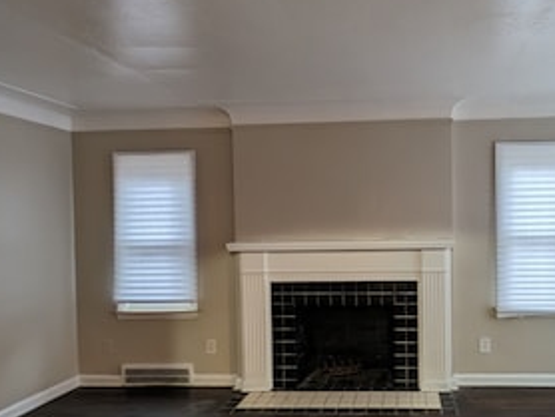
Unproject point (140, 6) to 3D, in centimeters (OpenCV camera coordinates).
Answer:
(-55, -86, 257)

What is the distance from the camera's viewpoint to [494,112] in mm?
4182

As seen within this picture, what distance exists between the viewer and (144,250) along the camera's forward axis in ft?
16.2

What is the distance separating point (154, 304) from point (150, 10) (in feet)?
9.41

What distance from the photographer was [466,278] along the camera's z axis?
4.24m

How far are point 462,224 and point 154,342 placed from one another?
2760mm

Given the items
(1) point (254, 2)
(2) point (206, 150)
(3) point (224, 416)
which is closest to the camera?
(1) point (254, 2)

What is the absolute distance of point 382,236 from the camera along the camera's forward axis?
14.3ft

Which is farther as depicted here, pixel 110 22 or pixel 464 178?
pixel 464 178

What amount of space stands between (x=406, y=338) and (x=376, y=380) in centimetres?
45

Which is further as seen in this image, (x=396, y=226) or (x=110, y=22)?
(x=396, y=226)

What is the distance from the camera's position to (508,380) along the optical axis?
13.5 ft

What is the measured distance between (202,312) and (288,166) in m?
1.43

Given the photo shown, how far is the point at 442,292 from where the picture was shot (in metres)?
4.16

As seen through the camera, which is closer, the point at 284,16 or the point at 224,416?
the point at 284,16

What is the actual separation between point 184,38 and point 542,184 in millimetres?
2849

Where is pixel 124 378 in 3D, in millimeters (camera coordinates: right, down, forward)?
(-1218, 1440, 4935)

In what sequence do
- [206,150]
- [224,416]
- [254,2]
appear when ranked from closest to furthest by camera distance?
[254,2] → [224,416] → [206,150]

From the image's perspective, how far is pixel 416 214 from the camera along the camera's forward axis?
430 centimetres

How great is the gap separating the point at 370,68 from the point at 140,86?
5.27 ft

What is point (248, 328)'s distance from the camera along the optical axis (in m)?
4.53

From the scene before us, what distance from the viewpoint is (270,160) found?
15.1 feet

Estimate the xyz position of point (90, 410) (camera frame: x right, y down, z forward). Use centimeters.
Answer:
(-133, 152, 444)
